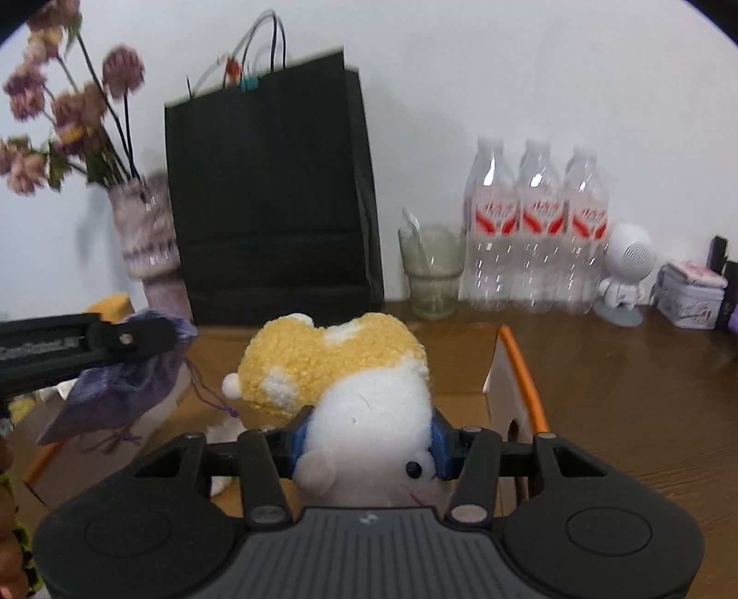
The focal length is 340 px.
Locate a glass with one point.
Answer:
(431, 272)

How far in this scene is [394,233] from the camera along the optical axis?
0.466 m

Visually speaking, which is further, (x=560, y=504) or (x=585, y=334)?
(x=585, y=334)

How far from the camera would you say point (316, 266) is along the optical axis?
382mm

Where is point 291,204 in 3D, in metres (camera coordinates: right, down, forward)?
(-0.087, -0.140, 0.353)

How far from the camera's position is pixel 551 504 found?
0.178 feet

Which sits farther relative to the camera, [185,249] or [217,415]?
[185,249]

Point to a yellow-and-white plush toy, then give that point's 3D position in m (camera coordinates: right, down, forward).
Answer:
(351, 392), at (-0.007, 0.022, 0.124)

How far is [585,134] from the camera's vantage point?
1.111 feet

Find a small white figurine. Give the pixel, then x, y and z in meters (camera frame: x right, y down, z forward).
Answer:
(625, 272), at (0.340, -0.080, 0.360)

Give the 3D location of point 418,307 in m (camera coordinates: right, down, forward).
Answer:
(0.064, -0.034, 0.457)

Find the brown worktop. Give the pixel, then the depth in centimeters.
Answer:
[623, 383], 28.6 centimeters

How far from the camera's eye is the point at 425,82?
1.159ft

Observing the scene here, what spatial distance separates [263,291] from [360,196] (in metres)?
0.170

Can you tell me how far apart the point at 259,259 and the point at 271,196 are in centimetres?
7.9

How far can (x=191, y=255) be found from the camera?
1.320 feet

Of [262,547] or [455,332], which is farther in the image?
[455,332]

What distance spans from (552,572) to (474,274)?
42.5cm

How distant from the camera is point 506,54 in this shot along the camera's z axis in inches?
12.12

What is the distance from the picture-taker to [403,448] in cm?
10.4

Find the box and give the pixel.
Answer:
[503,369]

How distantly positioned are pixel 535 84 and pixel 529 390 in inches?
15.70
